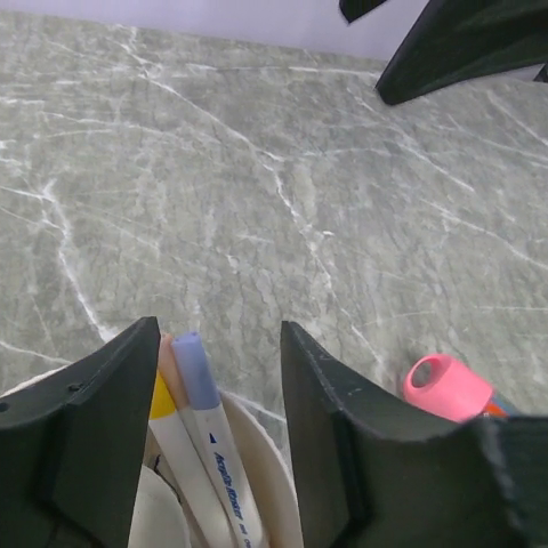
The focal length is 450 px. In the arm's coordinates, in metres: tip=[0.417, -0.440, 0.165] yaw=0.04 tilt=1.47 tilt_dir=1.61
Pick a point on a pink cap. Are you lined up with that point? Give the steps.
Pink cap: pixel (456, 394)
Going straight down, the gripper lands at: (210, 439)
Offset right in the image ≈ 0.142 m
Offset up in the image ≈ 0.020 m
Image right, in the arm's axes = (cos(yaw), sin(yaw)) = (cos(0.04), sin(0.04)) = (0.999, 0.040)
Image up, in the arm's axes = (-sin(yaw), cos(yaw)) = (-0.040, 0.999)
Move = offset right × image right + offset up × image up = 0.142 × (0.999, 0.040) + 0.020 × (-0.040, 0.999) = (0.141, 0.026) m
Target = tip + move = (0.417, -0.440) + (0.141, 0.026) = (0.558, -0.414) m
Distance to move = √(0.141² + 0.026²) = 0.143 m
Lined up (within 0.02 m)? 0.143 ≥ 0.02, so no
